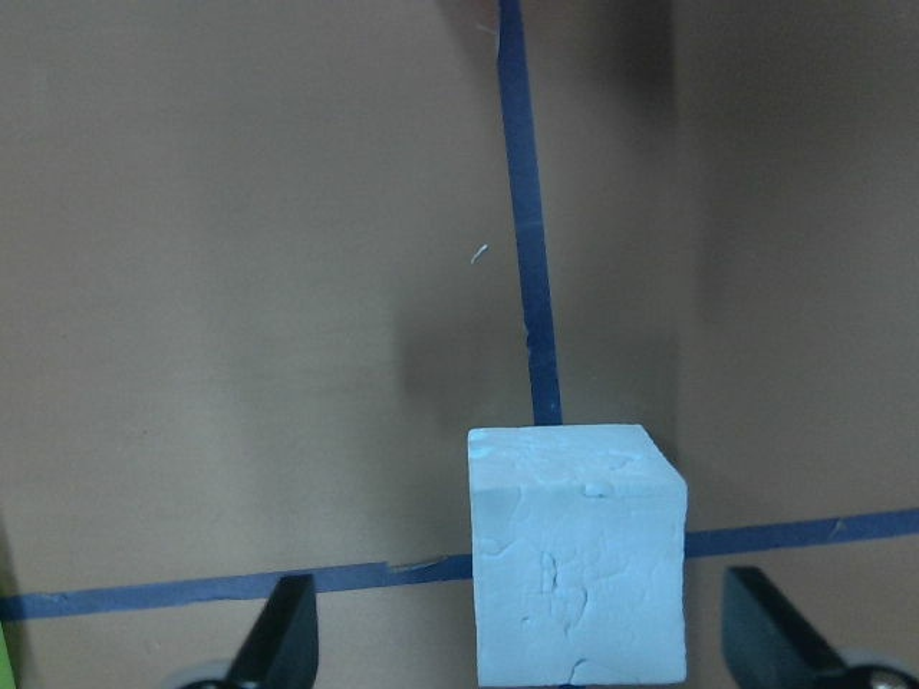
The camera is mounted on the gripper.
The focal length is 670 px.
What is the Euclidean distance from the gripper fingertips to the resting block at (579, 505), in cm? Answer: I'd put it at 3.1 cm.
